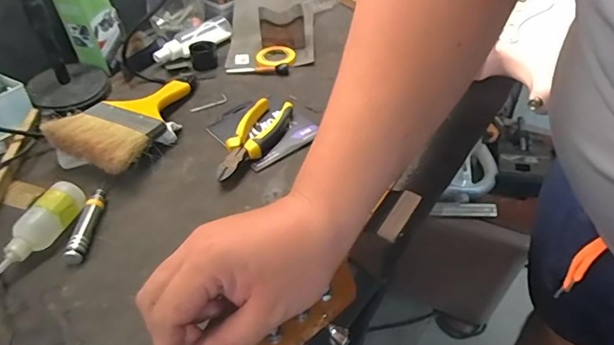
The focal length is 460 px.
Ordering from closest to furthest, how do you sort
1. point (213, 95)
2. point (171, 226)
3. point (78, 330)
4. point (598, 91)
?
1. point (598, 91)
2. point (78, 330)
3. point (171, 226)
4. point (213, 95)

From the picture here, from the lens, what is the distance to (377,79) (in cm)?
30.3

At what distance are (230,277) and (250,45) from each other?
57.4cm

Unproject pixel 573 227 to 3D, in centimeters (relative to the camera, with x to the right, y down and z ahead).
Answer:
(26.3, 5.5, 45.1)

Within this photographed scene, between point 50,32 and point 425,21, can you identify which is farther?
point 50,32

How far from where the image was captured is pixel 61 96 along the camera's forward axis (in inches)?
24.95

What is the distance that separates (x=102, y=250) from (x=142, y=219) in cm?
5.1

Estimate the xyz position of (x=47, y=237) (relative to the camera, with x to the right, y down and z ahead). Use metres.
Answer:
(-0.254, 0.063, 0.447)

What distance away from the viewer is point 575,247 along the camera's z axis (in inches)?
17.44

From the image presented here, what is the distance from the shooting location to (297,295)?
0.283 m

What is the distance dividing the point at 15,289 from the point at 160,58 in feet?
1.346

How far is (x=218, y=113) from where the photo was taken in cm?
62.0

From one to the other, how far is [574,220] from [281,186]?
300 millimetres

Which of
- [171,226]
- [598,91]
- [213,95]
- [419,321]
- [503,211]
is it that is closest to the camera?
[598,91]

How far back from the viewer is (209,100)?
64.5 cm

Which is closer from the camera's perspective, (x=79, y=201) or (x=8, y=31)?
(x=79, y=201)

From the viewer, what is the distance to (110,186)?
51.3 centimetres

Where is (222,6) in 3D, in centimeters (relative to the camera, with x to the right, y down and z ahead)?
(-14.4, -28.3, 77.9)

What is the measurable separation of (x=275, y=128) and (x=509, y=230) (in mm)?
604

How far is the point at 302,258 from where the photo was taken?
281 millimetres

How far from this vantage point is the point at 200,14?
776 millimetres

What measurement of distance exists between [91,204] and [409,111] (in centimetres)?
35.0

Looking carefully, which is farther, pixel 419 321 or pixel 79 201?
pixel 419 321
